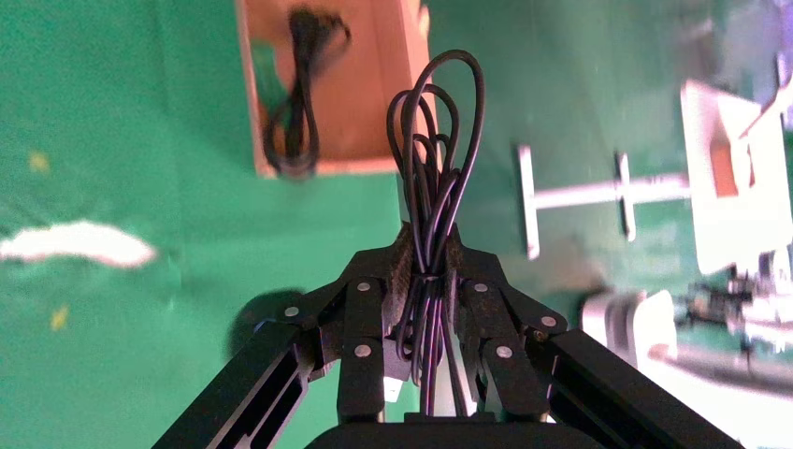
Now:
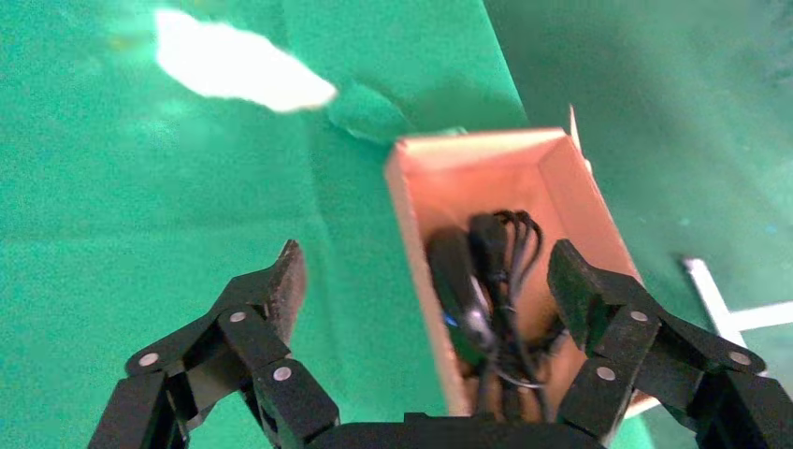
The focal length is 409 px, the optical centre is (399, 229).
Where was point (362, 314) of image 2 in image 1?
[192, 60]
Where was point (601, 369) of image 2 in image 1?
on the gripper
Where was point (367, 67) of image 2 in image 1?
out of view
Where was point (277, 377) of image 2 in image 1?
on the gripper
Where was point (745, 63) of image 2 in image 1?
out of view
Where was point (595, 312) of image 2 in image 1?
on the gripper
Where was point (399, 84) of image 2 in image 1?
out of view
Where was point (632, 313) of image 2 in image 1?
on the gripper
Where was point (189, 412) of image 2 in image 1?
on the gripper
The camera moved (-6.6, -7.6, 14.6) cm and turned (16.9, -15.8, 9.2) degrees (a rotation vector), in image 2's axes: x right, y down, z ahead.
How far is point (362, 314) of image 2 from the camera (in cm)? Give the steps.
In image 1: (192, 60)
Lens distortion: small
Corrected for the turn = (192, 60) rotated by (-16.9, 15.8, -9.2) degrees = (316, 219)
Parallax in y = 219 - 314 = -95 px
Pixels from centre = 219 - 229 = -10 px
Depth = (focal length · move down - pixels from centre · move ahead) / parallax = (409 · (-7.6) - (-10) · 14.6) / (-95) = (-3108.4 - (-146)) / (-95) = -2962.4 / (-95) = 31.2 cm
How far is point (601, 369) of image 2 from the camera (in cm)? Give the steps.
In image 1: it moves with the camera, so can't triangulate
Estimated depth ≈ 8.3 cm
